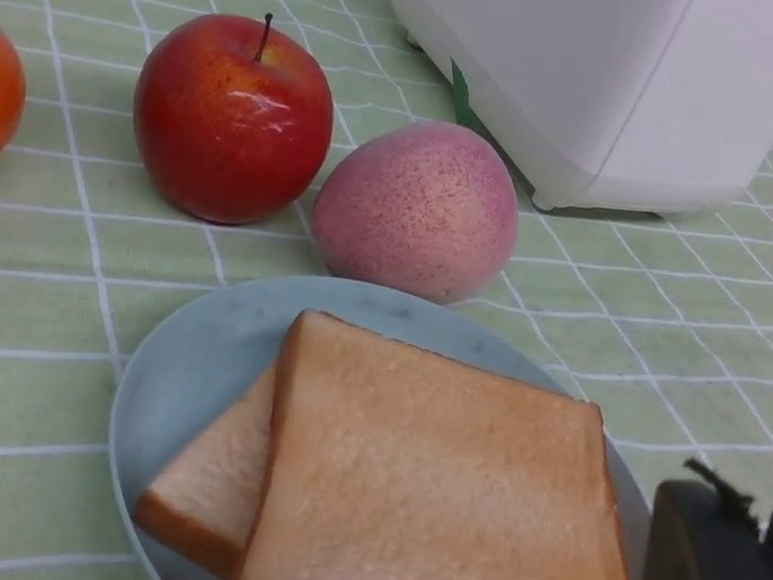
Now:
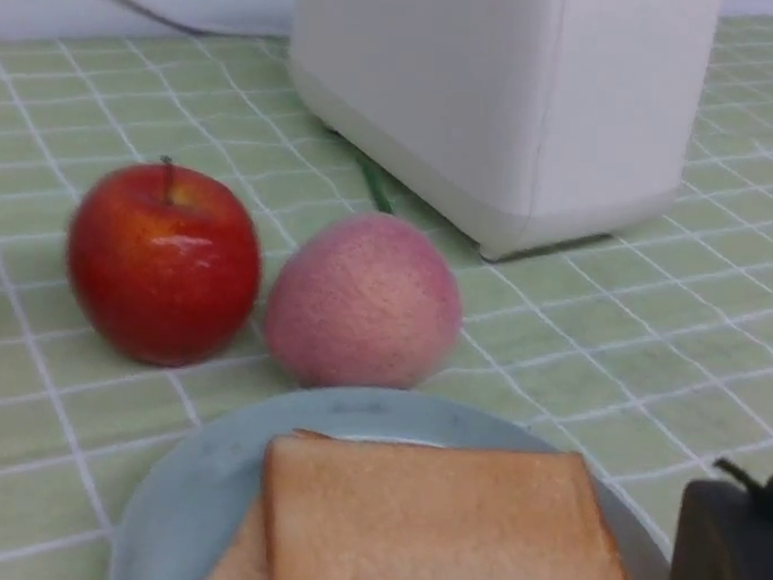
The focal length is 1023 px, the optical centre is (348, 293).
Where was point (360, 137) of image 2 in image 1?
[439, 56]
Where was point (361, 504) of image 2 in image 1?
[376, 394]
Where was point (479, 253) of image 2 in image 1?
[532, 200]
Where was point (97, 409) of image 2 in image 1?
[128, 242]
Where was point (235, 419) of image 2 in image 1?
[265, 286]
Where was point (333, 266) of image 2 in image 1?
[399, 161]
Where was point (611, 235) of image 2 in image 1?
[662, 218]
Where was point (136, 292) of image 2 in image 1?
[198, 135]
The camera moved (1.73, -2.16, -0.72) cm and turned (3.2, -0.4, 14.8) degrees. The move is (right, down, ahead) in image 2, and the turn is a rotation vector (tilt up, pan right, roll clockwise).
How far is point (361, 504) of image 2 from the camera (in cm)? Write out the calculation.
Match in image 1: (376, 394)
Lens distortion: small
Without the rotation = (376, 394) rotated by (-3.2, 0.4, -14.8) degrees = (416, 440)
Disparity in y = 440 - 504 = -64 px
Pixels from centre = 440 - 293 = 147 px
Depth = (focal length * move down - pixels from centre * move ahead) / disparity = (1023 * (-2.16) - 147 * (-0.72)) / (-64) = (-2209.68 - (-105.84)) / (-64) = -2103.84 / (-64) = 32.9 cm
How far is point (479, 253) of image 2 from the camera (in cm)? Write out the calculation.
Match in image 1: (532, 200)
Lens distortion: small
Without the rotation = (532, 200) rotated by (-3.2, 0.4, -14.8) degrees = (516, 212)
Disparity in y = 212 - 253 = -41 px
Pixels from centre = 212 - 293 = -81 px
Depth = (focal length * move down - pixels from centre * move ahead) / disparity = (1023 * (-2.16) - (-81) * (-0.72)) / (-41) = (-2209.68 - 58.32) / (-41) = -2268 / (-41) = 55.3 cm
